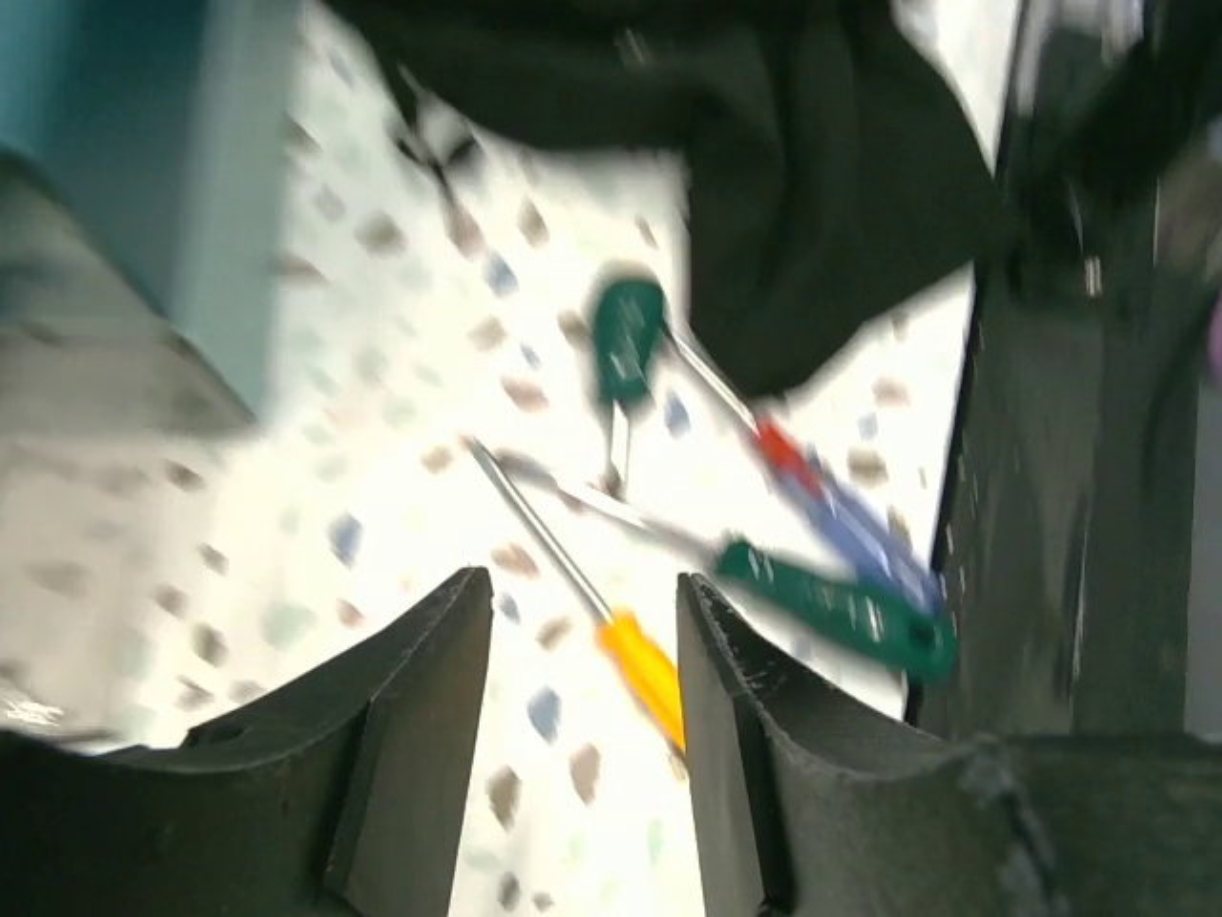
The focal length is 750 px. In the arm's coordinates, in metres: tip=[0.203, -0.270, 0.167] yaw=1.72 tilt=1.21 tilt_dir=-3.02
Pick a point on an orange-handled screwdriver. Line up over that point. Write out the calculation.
Orange-handled screwdriver: at (640, 673)
Going straight down, the gripper lands at: (563, 665)
Gap right in the picture ≈ 0.029 m
Gap up in the picture ≈ -0.004 m
Picture right, in the arm's axes = (cos(yaw), sin(yaw)) = (cos(1.72), sin(1.72)) = (-0.149, 0.989)
Picture up, in the arm's axes = (-sin(yaw), cos(yaw)) = (-0.989, -0.149)
Move = gap right * picture right + gap up * picture up = 0.029 * (-0.149, 0.989) + (-0.004) * (-0.989, -0.149) = (0.000, 0.029) m
Goal = tip + move = (0.203, -0.270) + (0.000, 0.029) = (0.203, -0.241) m
Distance to move = sqrt(0.000^2 + 0.029^2) = 0.029 m
Lined up already (within 0.02 m)? 0.029 >= 0.02, so no
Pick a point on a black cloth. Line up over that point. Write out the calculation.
Black cloth: at (764, 153)
Going straight down, the gripper lands at: (563, 665)
Gap right in the picture ≈ 0.082 m
Gap up in the picture ≈ 0.217 m
Picture right, in the arm's axes = (cos(yaw), sin(yaw)) = (cos(1.72), sin(1.72)) = (-0.149, 0.989)
Picture up, in the arm's axes = (-sin(yaw), cos(yaw)) = (-0.989, -0.149)
Move = gap right * picture right + gap up * picture up = 0.082 * (-0.149, 0.989) + 0.217 * (-0.989, -0.149) = (-0.227, 0.049) m
Goal = tip + move = (0.203, -0.270) + (-0.227, 0.049) = (-0.024, -0.221) m
Distance to move = sqrt((-0.227)^2 + 0.049^2) = 0.232 m
Lined up already (within 0.02 m)? 0.232 >= 0.02, so no
